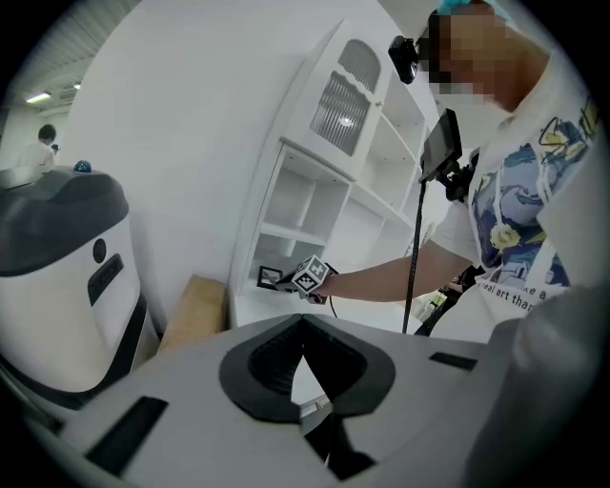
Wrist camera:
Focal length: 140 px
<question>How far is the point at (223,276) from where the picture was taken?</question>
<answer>0.624m</answer>
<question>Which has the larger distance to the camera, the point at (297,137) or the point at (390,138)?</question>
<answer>the point at (390,138)</answer>
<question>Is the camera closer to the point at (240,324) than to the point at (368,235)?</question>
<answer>yes</answer>
